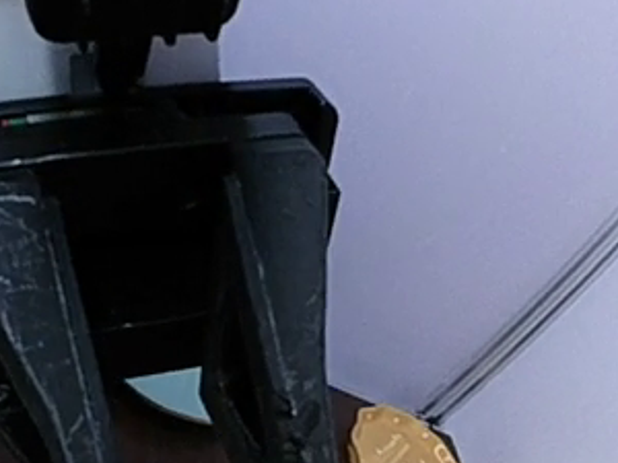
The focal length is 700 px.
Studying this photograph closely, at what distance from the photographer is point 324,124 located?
0.532ft

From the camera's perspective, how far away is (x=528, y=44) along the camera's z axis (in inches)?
27.44

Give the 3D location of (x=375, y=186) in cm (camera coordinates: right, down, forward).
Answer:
(7.3, -4.9, 75.9)

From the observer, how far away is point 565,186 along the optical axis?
2.656 ft

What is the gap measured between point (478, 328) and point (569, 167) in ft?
0.813

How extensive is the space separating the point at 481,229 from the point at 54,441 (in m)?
0.765

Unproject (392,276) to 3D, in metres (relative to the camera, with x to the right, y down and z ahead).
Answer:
(0.100, 0.053, 0.833)

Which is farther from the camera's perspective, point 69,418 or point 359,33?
point 359,33

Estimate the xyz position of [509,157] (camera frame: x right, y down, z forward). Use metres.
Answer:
(0.228, -0.083, 0.771)

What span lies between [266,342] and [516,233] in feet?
2.513

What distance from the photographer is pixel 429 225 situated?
0.804 meters

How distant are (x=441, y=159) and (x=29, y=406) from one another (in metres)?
0.691

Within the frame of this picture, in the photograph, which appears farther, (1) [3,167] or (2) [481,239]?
(2) [481,239]

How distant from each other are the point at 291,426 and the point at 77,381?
0.113ft

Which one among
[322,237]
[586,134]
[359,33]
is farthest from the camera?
[586,134]

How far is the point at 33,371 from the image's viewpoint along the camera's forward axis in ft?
0.329

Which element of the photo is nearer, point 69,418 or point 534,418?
point 69,418

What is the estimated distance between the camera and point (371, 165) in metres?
0.744

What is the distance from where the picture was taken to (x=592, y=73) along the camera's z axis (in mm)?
730

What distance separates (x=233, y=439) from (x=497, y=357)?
33.02 inches

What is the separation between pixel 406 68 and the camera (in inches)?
27.18

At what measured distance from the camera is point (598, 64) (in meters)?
0.725

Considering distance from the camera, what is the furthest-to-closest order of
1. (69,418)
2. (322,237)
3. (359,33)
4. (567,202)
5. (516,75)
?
(567,202), (516,75), (359,33), (322,237), (69,418)
